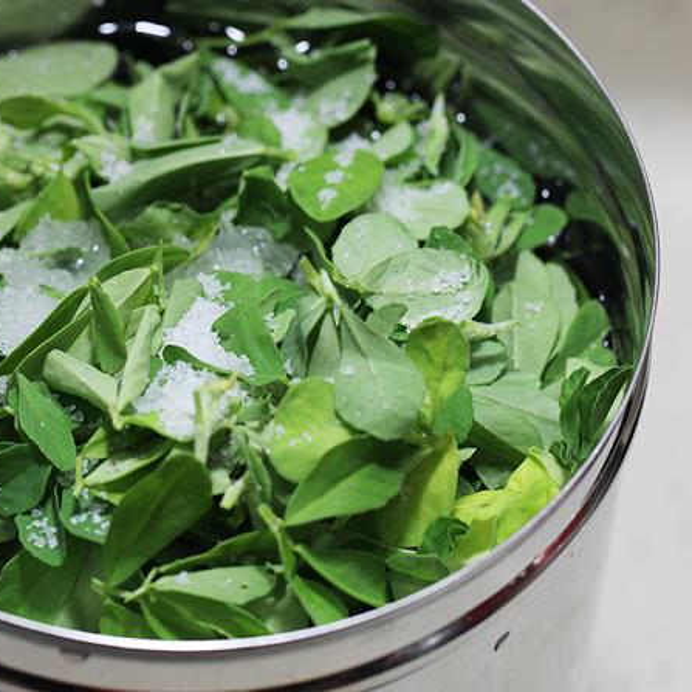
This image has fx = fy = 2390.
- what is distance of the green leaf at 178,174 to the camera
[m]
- 0.397 meters.
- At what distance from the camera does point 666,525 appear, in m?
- 0.503 meters.
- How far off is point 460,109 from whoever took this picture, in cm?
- 43.9 centimeters.
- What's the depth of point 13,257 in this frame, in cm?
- 38.6 centimeters.
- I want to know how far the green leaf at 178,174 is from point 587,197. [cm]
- 7.4 centimeters.
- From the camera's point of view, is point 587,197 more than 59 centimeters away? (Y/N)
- N.
